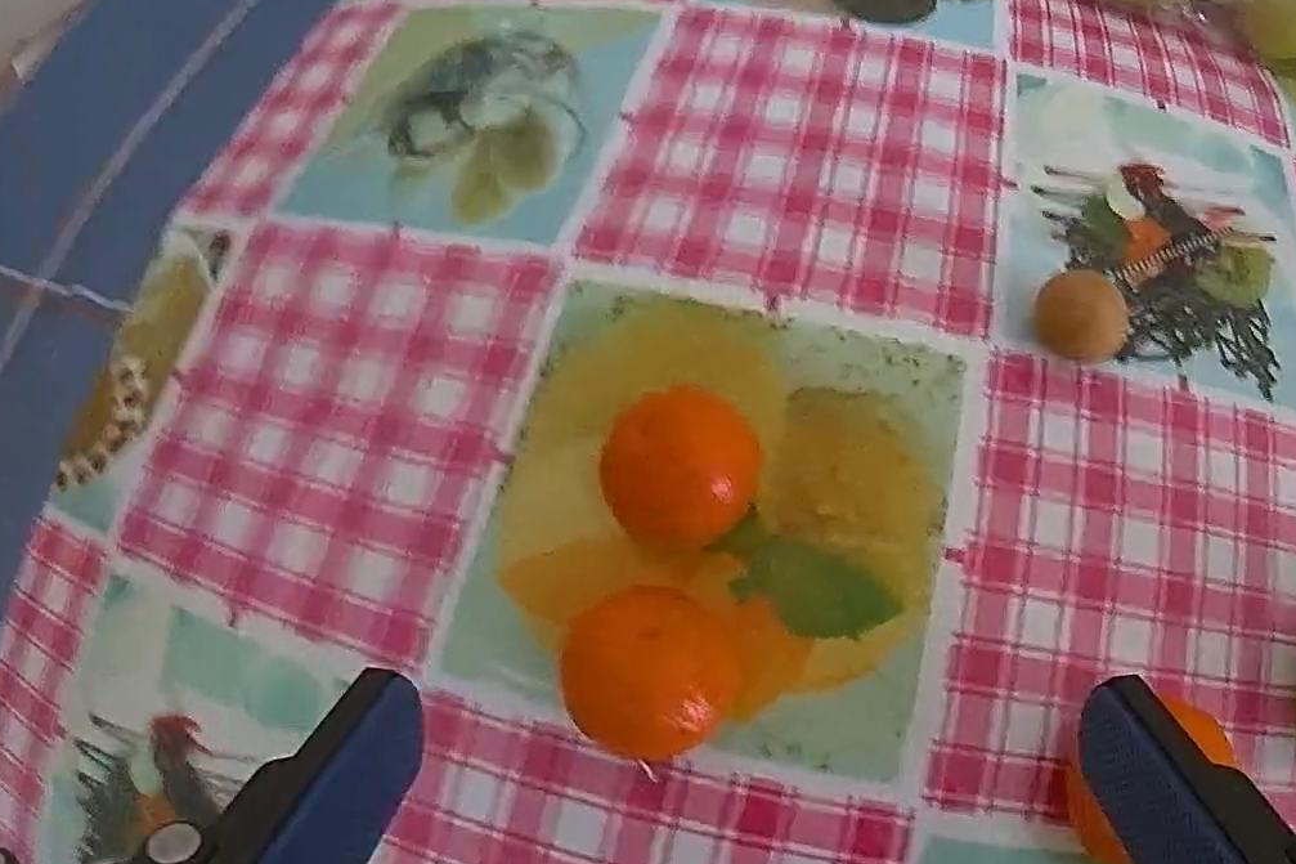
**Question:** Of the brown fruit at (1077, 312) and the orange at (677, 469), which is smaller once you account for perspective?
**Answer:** brown fruit

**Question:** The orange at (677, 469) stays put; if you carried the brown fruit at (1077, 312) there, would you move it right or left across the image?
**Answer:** left

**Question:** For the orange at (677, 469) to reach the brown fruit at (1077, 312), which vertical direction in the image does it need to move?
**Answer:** up

